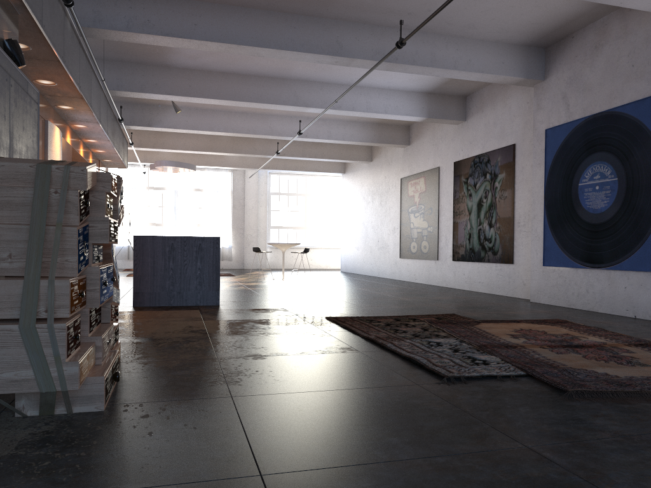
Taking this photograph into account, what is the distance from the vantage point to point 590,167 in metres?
7.74

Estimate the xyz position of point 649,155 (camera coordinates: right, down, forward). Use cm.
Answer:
(361, -121, 678)

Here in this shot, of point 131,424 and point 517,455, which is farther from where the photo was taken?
point 131,424

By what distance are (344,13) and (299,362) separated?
211 inches

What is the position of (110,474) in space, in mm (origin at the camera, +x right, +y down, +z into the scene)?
(-850, 778, 2007)

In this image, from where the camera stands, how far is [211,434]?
8.01 feet

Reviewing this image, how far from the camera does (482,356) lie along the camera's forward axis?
13.7 feet

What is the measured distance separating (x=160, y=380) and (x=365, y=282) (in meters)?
10.4

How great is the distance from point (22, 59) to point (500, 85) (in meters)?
8.19

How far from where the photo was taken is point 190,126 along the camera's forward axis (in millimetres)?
12776

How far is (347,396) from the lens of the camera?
3.11m

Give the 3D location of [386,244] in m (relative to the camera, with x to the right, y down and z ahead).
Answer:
(1.05, -0.34, 15.86)

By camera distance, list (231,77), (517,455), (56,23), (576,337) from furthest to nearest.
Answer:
(231,77)
(56,23)
(576,337)
(517,455)

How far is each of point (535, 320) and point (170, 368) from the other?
4283 millimetres

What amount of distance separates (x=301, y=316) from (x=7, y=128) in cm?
366

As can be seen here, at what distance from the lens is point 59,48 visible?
5.70 m

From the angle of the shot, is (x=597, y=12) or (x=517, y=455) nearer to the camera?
(x=517, y=455)

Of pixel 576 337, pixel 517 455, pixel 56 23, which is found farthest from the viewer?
pixel 56 23

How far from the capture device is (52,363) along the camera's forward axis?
2.50 m

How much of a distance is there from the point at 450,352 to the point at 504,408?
1.47 metres

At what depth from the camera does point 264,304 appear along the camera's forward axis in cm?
806

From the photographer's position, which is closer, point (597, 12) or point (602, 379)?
point (602, 379)

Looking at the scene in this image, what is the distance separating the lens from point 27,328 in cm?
246
